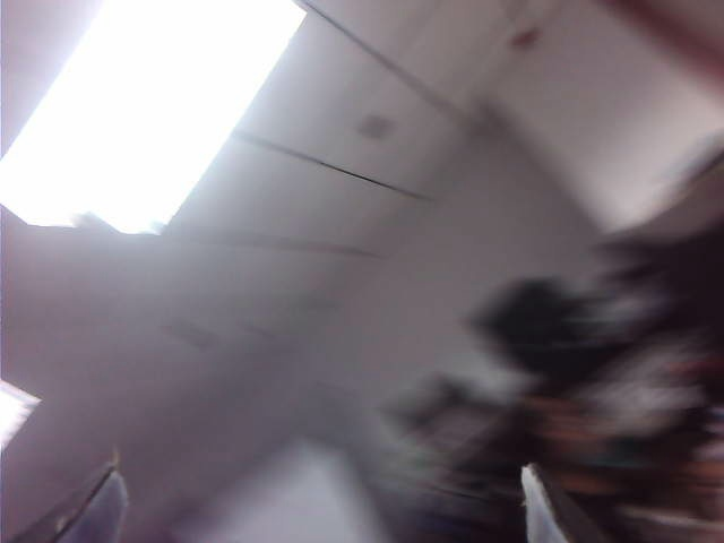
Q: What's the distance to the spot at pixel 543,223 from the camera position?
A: 9.5 ft
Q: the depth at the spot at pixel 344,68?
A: 6.8 ft
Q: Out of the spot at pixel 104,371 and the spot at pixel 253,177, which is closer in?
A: the spot at pixel 253,177
